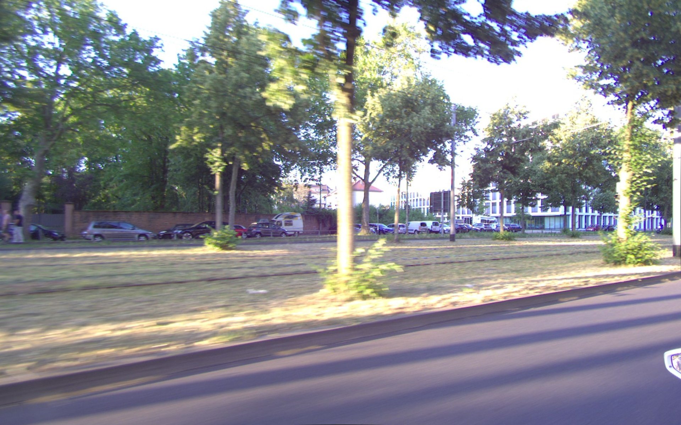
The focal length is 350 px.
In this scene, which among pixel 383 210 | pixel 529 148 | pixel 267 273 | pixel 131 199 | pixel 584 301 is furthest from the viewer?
pixel 383 210

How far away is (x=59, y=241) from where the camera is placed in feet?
64.4

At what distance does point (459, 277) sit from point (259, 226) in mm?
24403

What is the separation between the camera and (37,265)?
955 centimetres

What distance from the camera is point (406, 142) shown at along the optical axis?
1907cm

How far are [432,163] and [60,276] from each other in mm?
17633

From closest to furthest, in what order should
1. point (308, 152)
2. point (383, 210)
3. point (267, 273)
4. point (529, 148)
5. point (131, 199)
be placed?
point (267, 273), point (308, 152), point (529, 148), point (131, 199), point (383, 210)

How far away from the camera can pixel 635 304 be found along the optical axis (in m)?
6.37

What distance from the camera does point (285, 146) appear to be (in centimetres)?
1480

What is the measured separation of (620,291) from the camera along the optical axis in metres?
7.43

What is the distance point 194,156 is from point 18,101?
19210 millimetres

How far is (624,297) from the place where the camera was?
6952 millimetres

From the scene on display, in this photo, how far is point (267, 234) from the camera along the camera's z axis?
2902cm

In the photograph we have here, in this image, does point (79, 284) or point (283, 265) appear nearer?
point (79, 284)

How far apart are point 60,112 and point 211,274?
774 inches

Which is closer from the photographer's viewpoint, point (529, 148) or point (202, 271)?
point (202, 271)

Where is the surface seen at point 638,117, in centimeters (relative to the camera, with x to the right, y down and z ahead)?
(926, -294, 1095)

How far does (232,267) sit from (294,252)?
4.44 metres

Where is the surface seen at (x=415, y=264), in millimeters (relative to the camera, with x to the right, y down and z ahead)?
(2212, 1465, 10722)

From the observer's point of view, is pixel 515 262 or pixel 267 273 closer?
pixel 267 273

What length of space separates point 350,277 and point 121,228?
2490 cm

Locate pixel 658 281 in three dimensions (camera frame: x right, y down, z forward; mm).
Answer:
(8006, 1605, 8854)

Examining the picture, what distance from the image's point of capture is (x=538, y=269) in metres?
9.98
